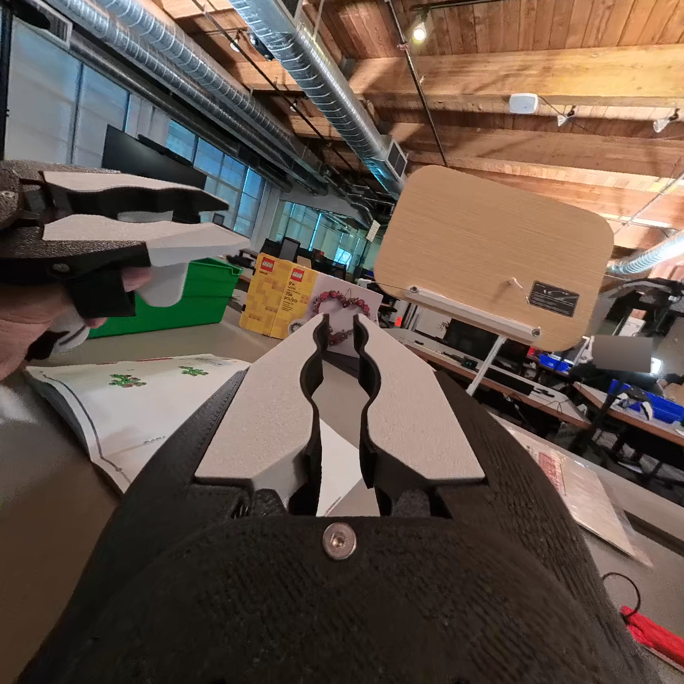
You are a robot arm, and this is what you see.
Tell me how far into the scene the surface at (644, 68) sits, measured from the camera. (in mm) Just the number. 2326
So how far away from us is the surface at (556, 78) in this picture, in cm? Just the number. 261.6
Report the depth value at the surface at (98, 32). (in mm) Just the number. 3632
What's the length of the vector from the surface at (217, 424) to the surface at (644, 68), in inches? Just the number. 158.9
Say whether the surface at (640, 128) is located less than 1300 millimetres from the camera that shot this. No.
